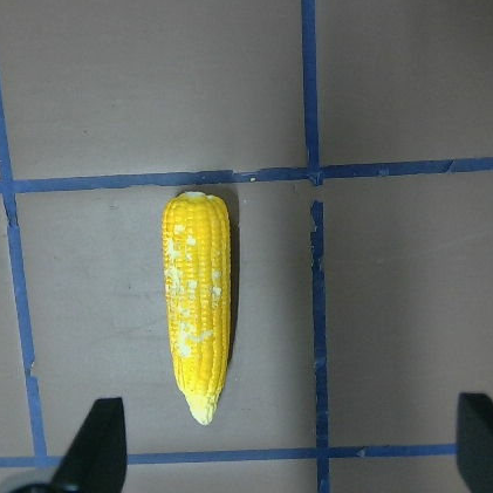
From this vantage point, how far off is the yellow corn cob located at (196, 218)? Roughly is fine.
Maybe 38 centimeters.
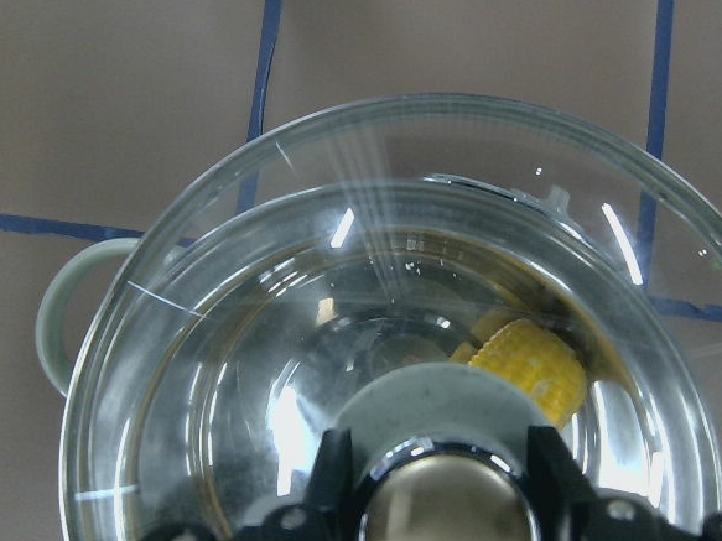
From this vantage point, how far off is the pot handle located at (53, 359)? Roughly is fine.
Maybe 22 centimeters.
